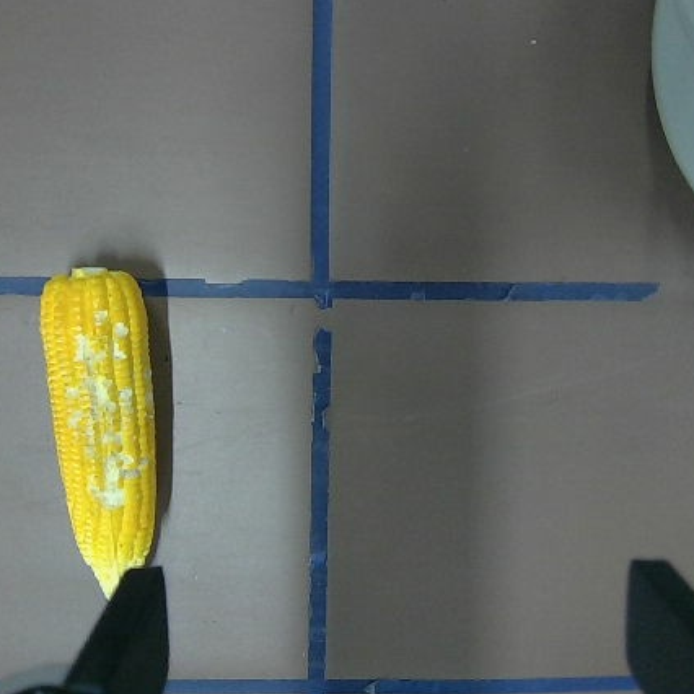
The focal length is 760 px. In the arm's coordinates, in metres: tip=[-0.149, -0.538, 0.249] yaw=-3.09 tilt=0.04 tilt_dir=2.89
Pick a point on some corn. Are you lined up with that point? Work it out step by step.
Corn: pixel (93, 315)
Where the gripper would land: (340, 357)
Gap right in the image ≈ -0.120 m
Gap up in the image ≈ 0.032 m
Image right, in the arm's axes = (cos(yaw), sin(yaw)) = (cos(-3.09), sin(-3.09)) = (-0.999, -0.052)
Image up, in the arm's axes = (-sin(yaw), cos(yaw)) = (0.052, -0.999)
Move = gap right * image right + gap up * image up = -0.120 * (-0.999, -0.052) + 0.032 * (0.052, -0.999) = (0.122, -0.026) m
New position = tip + move = (-0.149, -0.538) + (0.122, -0.026) = (-0.027, -0.564) m
Length of the move = sqrt(0.122^2 + (-0.026)^2) = 0.125 m
Lined up (within 0.02 m)? 0.125 >= 0.02, so no
